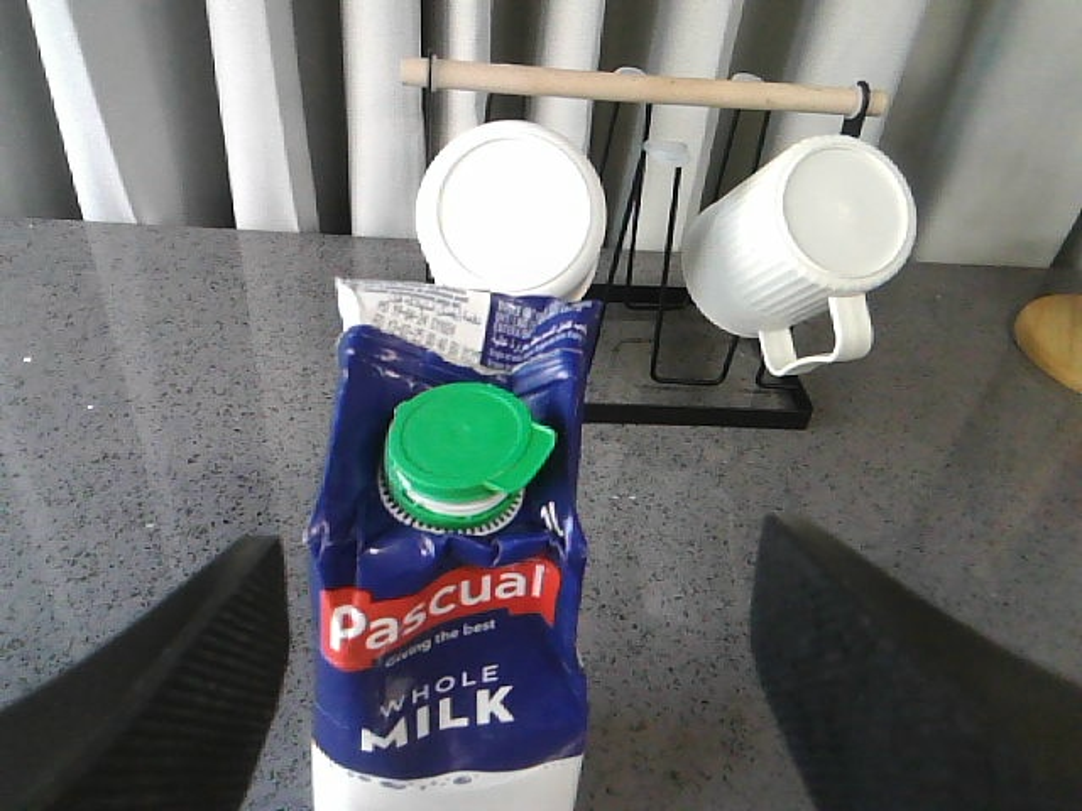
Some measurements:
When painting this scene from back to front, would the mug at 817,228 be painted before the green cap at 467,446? yes
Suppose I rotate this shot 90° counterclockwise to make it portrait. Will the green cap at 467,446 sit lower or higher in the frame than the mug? lower
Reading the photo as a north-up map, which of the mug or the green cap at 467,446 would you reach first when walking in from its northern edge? the mug
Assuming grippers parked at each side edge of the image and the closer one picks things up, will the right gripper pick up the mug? yes
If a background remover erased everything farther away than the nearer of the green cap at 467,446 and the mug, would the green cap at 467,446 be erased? no
